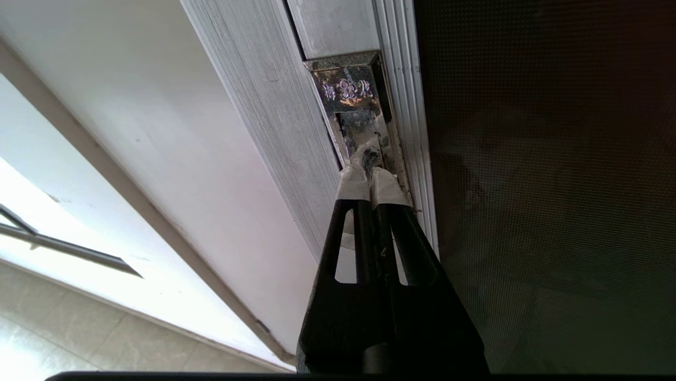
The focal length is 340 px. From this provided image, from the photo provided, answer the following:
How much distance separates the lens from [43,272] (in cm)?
227.2

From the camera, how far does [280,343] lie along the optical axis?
1351 mm

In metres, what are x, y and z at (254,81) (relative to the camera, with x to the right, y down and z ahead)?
(-0.032, -0.042, 0.130)

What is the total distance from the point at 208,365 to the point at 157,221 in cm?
105.1

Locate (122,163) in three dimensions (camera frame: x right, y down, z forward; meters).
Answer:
(-0.473, -0.062, 0.739)

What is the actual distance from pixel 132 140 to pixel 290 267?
0.418m

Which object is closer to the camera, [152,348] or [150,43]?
[150,43]

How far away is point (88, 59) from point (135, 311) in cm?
178.3

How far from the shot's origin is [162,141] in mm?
609

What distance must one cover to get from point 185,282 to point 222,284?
0.416 ft

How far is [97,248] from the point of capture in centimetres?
152.8

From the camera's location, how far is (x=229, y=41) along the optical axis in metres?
0.121

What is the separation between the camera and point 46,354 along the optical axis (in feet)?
6.298

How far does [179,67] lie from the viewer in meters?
0.456

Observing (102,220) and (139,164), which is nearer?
(139,164)

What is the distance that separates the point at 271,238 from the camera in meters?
0.718

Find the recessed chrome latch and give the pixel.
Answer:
(351, 100)

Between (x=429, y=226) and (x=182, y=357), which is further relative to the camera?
(x=182, y=357)
